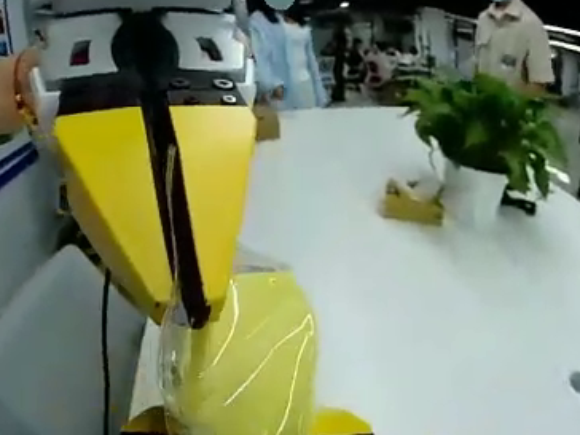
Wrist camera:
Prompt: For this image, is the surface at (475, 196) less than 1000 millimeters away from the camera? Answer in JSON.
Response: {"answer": true}

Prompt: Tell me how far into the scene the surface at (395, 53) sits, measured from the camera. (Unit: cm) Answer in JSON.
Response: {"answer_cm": 498.6}

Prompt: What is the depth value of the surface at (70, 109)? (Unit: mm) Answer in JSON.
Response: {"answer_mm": 76}

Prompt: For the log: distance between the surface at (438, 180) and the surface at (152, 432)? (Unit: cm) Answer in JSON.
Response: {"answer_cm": 74.5}

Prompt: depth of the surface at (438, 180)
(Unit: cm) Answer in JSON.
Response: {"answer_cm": 70.2}

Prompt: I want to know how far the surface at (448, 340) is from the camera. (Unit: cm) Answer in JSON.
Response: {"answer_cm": 41.1}

